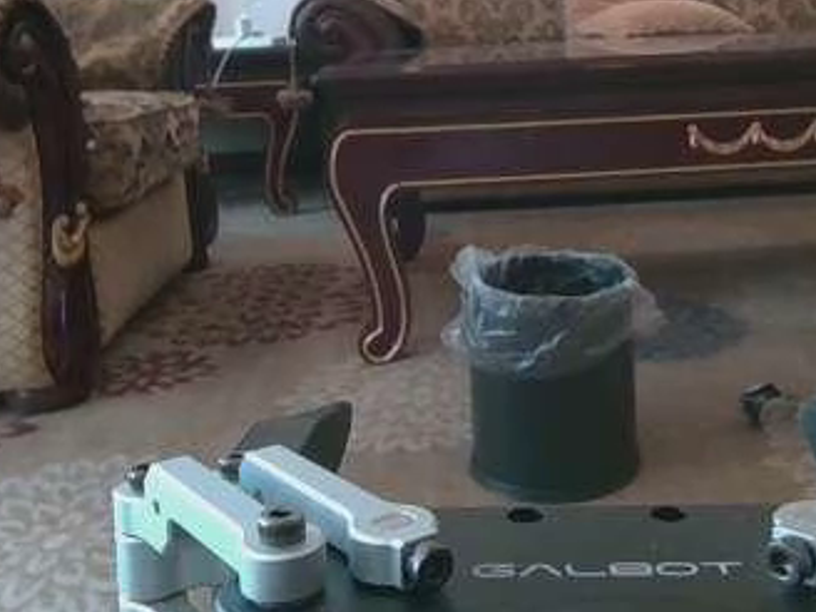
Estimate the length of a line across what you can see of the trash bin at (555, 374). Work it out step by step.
Physical size ≈ 20.2 cm
Edge pixels: (471, 374), (633, 374)
Size in the image = 633 − 471 = 162 px
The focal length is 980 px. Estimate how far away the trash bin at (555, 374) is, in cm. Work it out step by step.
Depth = focal length × physical size ÷ size in the image = 980 × 20.2 ÷ 162 = 122.2 cm
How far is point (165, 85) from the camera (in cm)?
215.9
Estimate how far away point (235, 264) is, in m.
2.415
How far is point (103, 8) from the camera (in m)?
2.225
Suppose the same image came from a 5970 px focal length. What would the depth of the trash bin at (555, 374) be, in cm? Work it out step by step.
Depth = focal length × physical size ÷ size in the image = 5970 × 20.2 ÷ 162 = 744.4 cm
